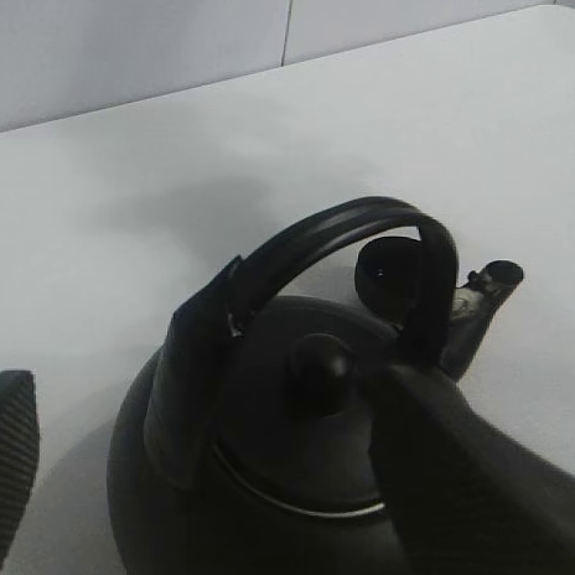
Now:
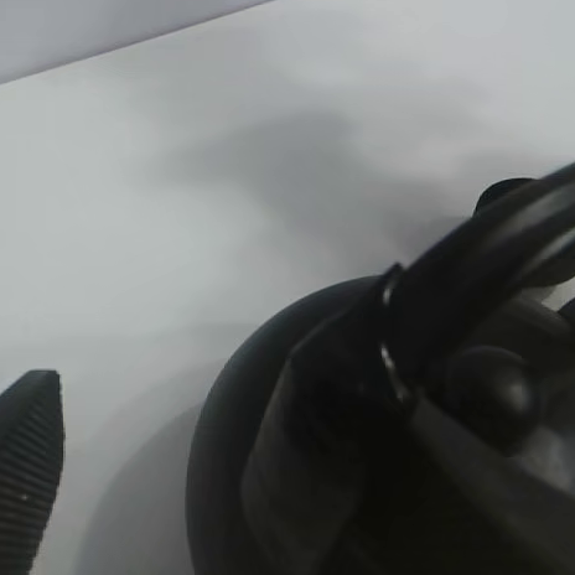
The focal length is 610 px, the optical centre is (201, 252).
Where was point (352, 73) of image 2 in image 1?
[274, 148]
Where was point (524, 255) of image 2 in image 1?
[314, 249]
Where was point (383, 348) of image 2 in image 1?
[227, 306]
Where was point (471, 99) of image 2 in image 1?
[369, 175]
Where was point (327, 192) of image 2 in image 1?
[246, 243]
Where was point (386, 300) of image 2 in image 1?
[230, 276]
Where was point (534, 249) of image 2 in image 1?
[320, 246]
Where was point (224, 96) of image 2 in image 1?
[165, 160]
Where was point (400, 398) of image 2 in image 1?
[234, 336]
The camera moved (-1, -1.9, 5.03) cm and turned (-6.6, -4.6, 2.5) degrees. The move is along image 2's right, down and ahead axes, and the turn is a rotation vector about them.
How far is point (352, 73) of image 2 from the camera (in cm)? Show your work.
Same point in image 1: (274, 148)
Lens distortion: small
With the camera's turn undone = (274, 148) rotated by (6.6, 4.6, -2.5) degrees = (321, 68)
Shift in x = 321 - 352 = -31 px
Pixels from centre = 321 - 201 = 120 px
Depth = (focal length * move right - pixels from centre * move ahead) / shift = (610 * (-1) - 120 * 5.03) / (-31) = (-610 - 603.6) / (-31) = -1213.6 / (-31) = 39.1 cm
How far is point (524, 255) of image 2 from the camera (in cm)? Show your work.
Same point in image 1: (314, 249)
Lens distortion: small
With the camera's turn undone = (314, 249) rotated by (6.6, 4.6, -2.5) degrees = (365, 171)
Shift in x = 365 - 524 = -159 px
Pixels from centre = 365 - 201 = 164 px
Depth = (focal length * move right - pixels from centre * move ahead) / shift = (610 * (-1) - 164 * 5.03) / (-159) = (-610 - 824.92) / (-159) = -1434.92 / (-159) = 9.0 cm
